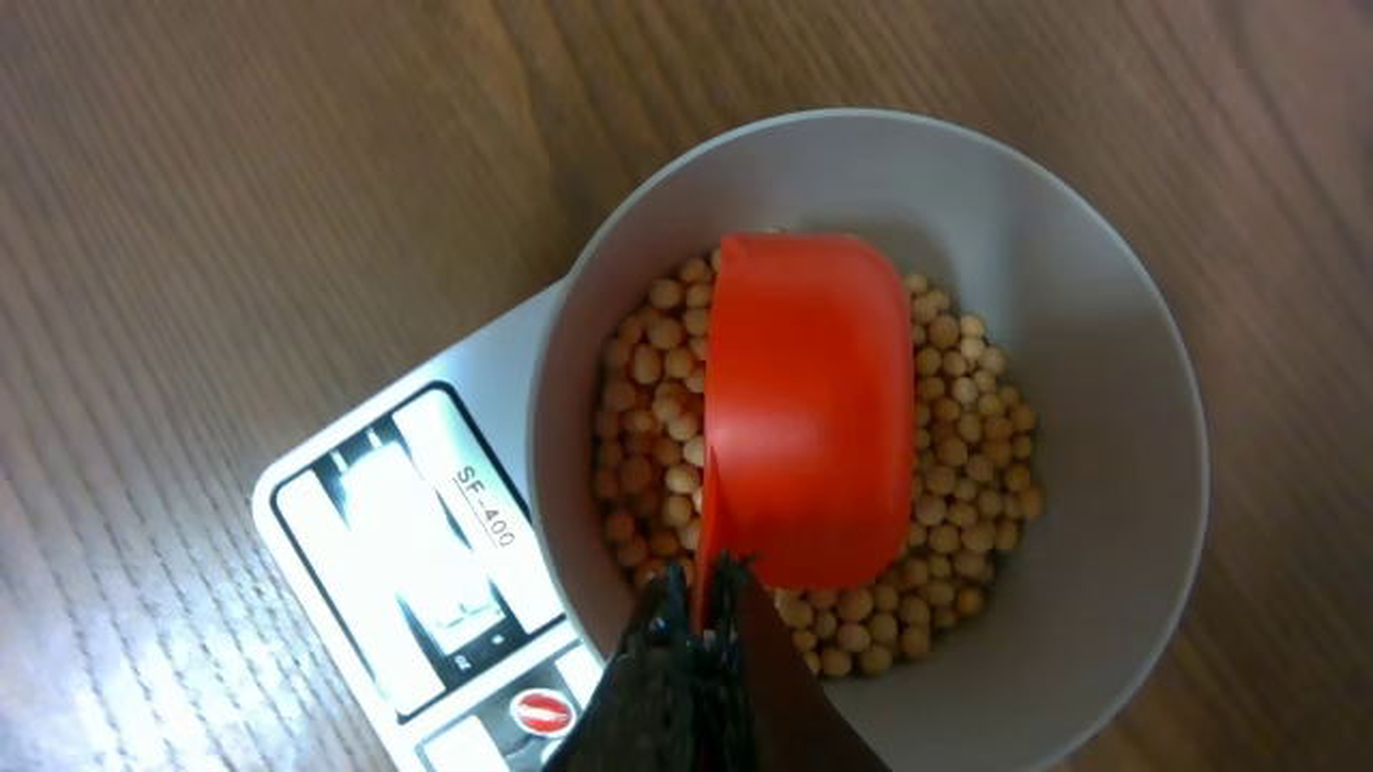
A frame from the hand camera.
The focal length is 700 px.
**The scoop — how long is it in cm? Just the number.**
5.7

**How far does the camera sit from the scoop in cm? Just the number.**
10.2

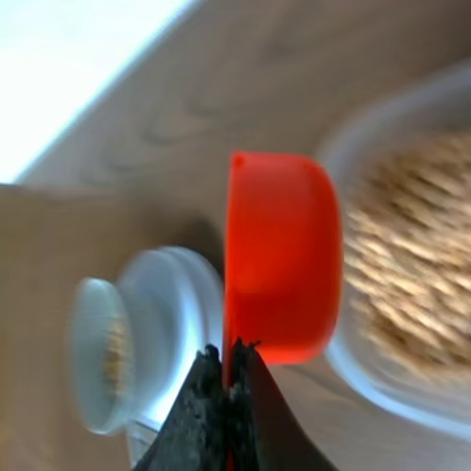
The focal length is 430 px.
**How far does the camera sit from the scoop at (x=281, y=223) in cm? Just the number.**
10.5

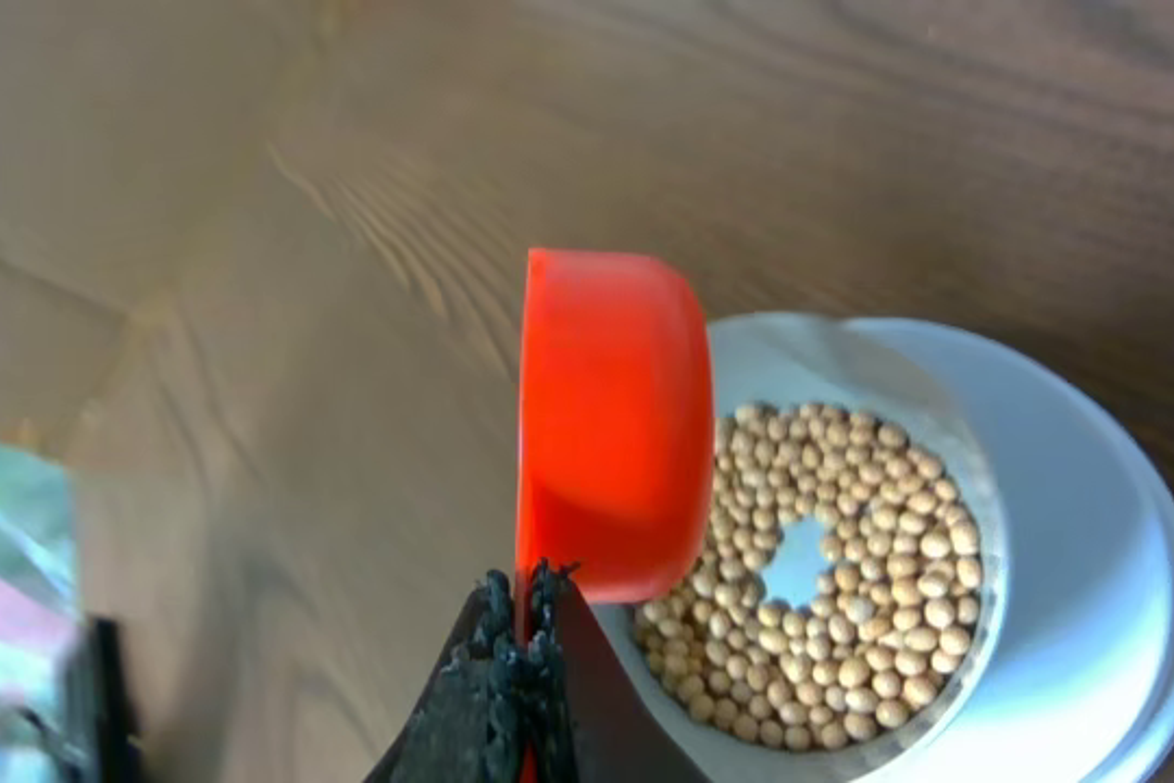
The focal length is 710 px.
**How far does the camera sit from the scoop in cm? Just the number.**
10.6

